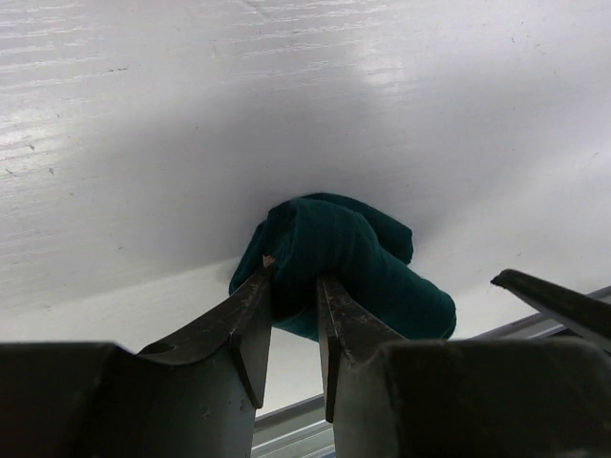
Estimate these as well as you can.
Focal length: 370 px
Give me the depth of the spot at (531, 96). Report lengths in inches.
6.5
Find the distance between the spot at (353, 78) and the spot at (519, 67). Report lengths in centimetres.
7.7
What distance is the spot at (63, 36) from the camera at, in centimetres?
9.8
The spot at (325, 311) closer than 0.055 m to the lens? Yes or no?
no
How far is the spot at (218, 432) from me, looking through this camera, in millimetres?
71
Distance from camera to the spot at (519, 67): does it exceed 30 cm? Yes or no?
no
